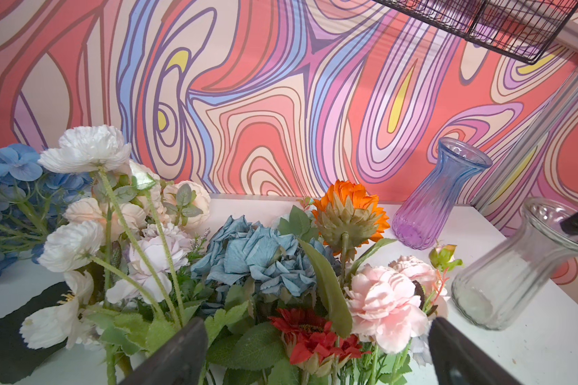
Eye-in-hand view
Turned a quarter turn counterclockwise, would the red gerbera at (309, 338) sit above the green stem at (102, 171) in the picture? Yes.
If a strip of tape covers one side edge of the picture far enough to hide the red gerbera at (309, 338) but not the green stem at (102, 171), which edge is it on: right or left? Right.
